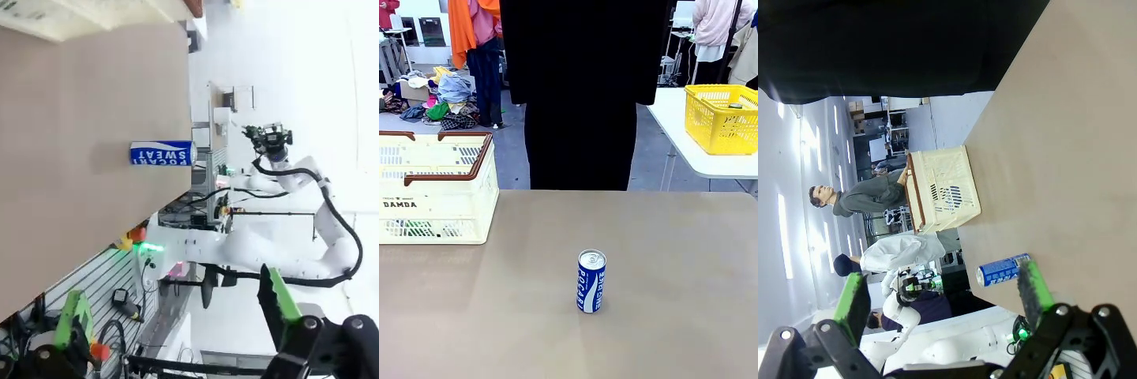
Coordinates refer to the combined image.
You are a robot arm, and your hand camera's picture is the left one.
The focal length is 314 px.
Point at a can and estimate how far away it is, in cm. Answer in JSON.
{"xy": [163, 152], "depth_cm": 61.4}
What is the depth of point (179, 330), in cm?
123.2
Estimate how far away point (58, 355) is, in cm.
9.6
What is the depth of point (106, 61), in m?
0.52
